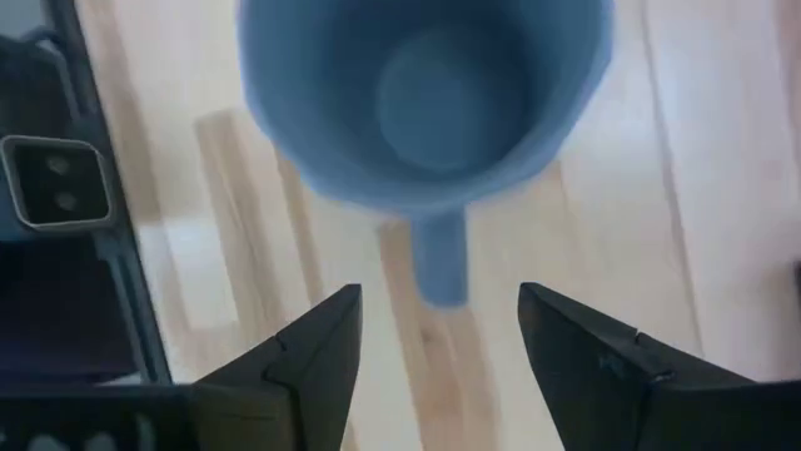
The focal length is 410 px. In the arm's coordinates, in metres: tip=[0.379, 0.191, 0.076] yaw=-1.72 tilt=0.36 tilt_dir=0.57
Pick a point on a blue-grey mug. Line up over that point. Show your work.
Blue-grey mug: pixel (418, 95)
Going straight down, the gripper lands at: (467, 252)
Offset right in the image: about -0.024 m
Offset up in the image: about 0.071 m
Image right, in the arm's axes = (cos(yaw), sin(yaw)) = (cos(-1.72), sin(-1.72)) = (-0.149, -0.989)
Image up, in the arm's axes = (-sin(yaw), cos(yaw)) = (0.989, -0.149)
Move = offset right * image right + offset up * image up = -0.024 * (-0.149, -0.989) + 0.071 * (0.989, -0.149) = (0.074, 0.013) m
Target = tip + move = (0.379, 0.191) + (0.074, 0.013) = (0.453, 0.204) m
Distance to move = sqrt(0.074^2 + 0.013^2) = 0.075 m
Lined up already (within 0.02 m)? 0.075 >= 0.02, so no
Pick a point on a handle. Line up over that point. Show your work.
Handle: pixel (438, 229)
Going straight down, the gripper lands at: (467, 252)
Offset right in the image: about -0.015 m
Offset up in the image: about 0.010 m
Image right, in the arm's axes = (cos(yaw), sin(yaw)) = (cos(-1.72), sin(-1.72)) = (-0.149, -0.989)
Image up, in the arm's axes = (-sin(yaw), cos(yaw)) = (0.989, -0.149)
Move = offset right * image right + offset up * image up = -0.015 * (-0.149, -0.989) + 0.010 * (0.989, -0.149) = (0.012, 0.013) m
Target = tip + move = (0.379, 0.191) + (0.012, 0.013) = (0.391, 0.204) m
Distance to move = sqrt(0.012^2 + 0.013^2) = 0.018 m
Lined up already (within 0.02 m)? 0.018 < 0.02, so yes
